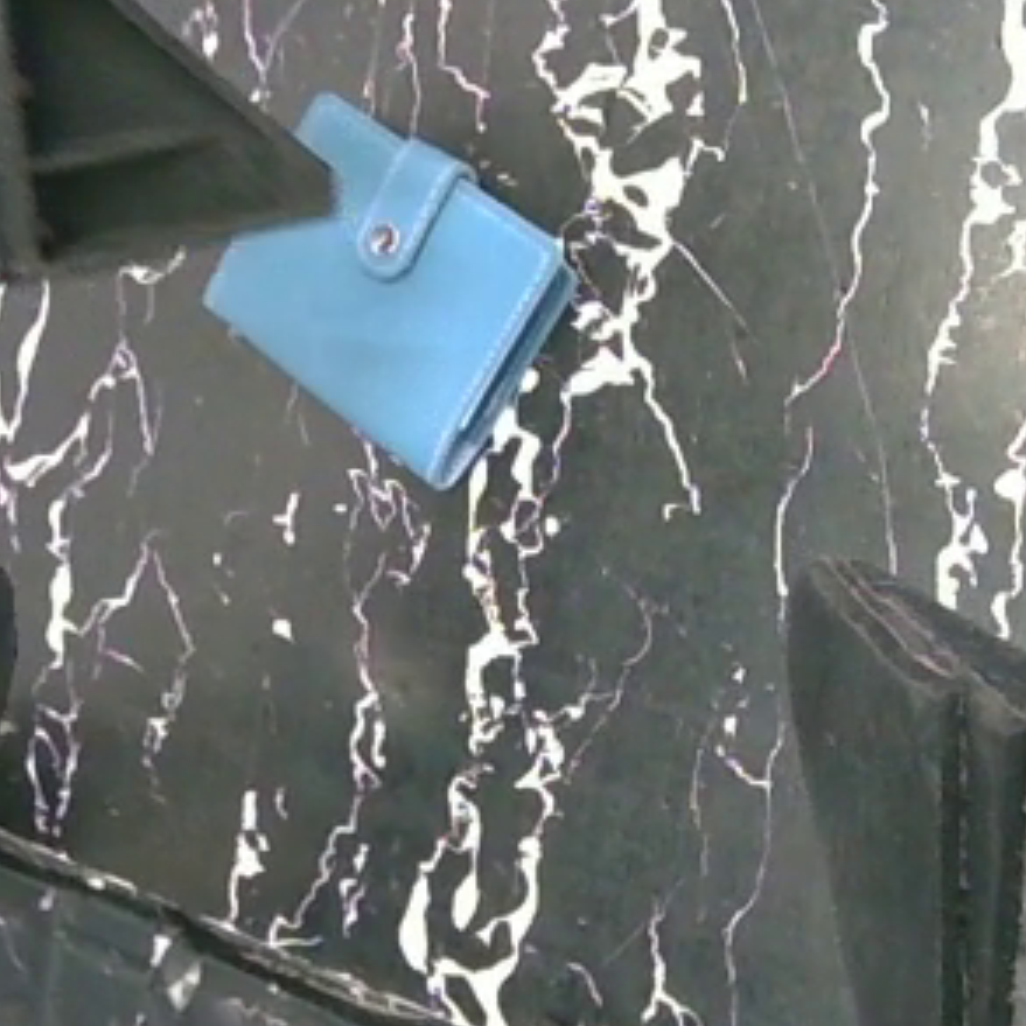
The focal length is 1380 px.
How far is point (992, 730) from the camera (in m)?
0.09
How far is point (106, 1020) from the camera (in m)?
0.46
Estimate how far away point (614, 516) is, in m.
0.38
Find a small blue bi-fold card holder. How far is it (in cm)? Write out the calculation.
Position in the image: (411, 306)
Endpoints: (313, 394), (471, 176)
Size in the image = √((471 − 313)² + (394 − 176)²) = 269 px
Real size ≈ 7.9 cm
Distance from the camera = focal length × real size / size in the image = 1380 × 7.9 / 269 = 40.5 cm
